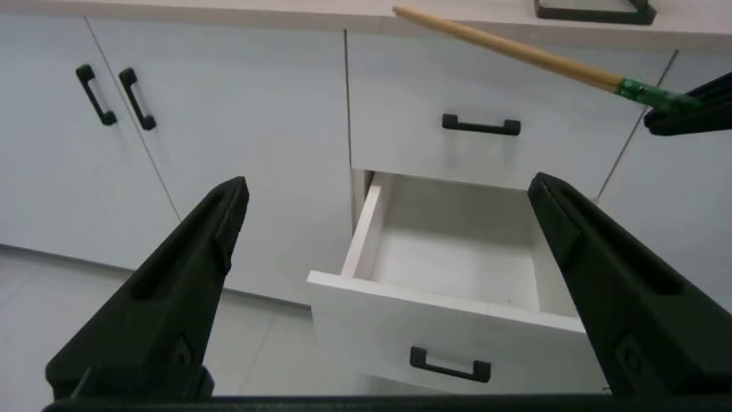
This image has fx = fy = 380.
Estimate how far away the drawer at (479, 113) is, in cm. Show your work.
Actual span ≈ 36.7 cm
Edges: (351, 97), (630, 132)
Span in the image = √((630 - 351)² + (132 - 97)²) = 281 px
Distance = focal length × actual span / span in the image = 380 × 36.7 / 281 = 49.6 cm
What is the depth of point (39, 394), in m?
0.87
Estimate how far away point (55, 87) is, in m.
0.63
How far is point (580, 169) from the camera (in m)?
0.53
